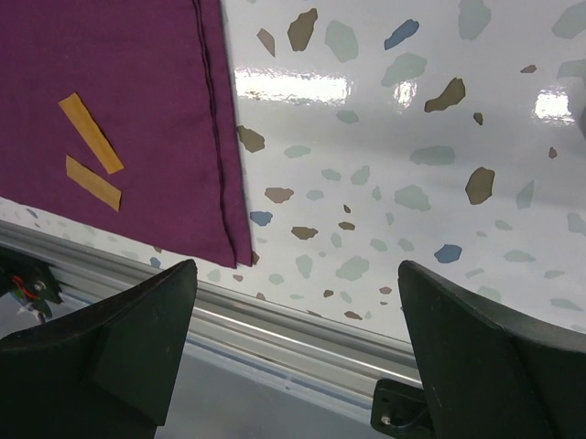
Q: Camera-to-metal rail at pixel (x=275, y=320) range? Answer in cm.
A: 31.4 centimeters
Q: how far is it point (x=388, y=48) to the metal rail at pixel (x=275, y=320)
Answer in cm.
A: 23.2 centimeters
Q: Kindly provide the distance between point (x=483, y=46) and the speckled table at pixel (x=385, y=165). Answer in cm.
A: 6.8 centimeters
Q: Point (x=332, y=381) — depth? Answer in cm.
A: 32.5 centimeters
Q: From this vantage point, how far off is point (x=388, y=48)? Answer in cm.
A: 15.8 centimeters
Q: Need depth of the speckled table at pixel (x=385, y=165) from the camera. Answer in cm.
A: 19.0 centimeters
